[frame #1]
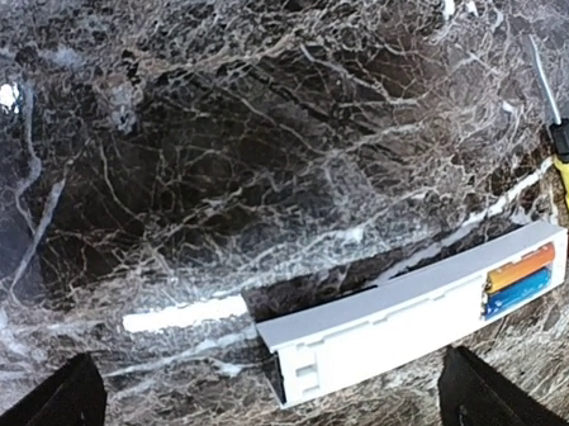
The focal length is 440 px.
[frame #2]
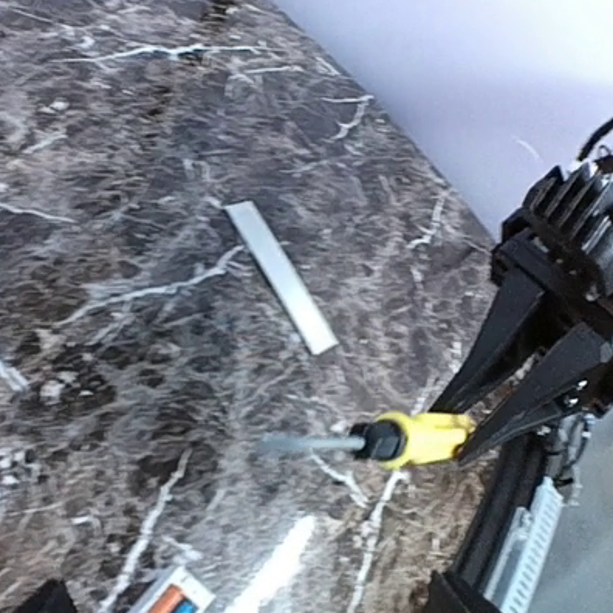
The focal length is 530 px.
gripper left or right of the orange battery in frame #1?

left

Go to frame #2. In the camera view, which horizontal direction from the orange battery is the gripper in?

right

